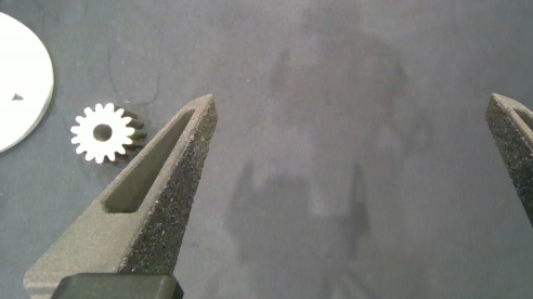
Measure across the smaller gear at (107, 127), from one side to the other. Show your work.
Physical size: about 5.0 cm
Edge pixels: (106, 104), (110, 162)
Size in the image = sqrt((110 - 106)^2 + (162 - 104)^2) = 58 px
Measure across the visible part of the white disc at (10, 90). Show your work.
Physical size: about 11.7 cm
Edge pixels: (10, 17), (10, 146)
Size in the image = 146 - 17 = 129 px
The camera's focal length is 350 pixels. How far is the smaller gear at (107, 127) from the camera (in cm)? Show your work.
Depth = focal length * physical size / size in the image = 350 * 5.0 / 58 = 30.2 cm
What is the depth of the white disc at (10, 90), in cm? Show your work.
Depth = focal length * physical size / size in the image = 350 * 11.7 / 129 = 31.7 cm
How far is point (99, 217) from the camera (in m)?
0.07
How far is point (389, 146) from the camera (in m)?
0.35
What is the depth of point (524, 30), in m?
0.39
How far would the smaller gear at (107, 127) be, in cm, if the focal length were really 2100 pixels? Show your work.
Depth = focal length * physical size / size in the image = 2100 * 5.0 / 58 = 181.0 cm
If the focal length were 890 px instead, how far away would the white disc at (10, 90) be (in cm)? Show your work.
Depth = focal length * physical size / size in the image = 890 * 11.7 / 129 = 80.7 cm
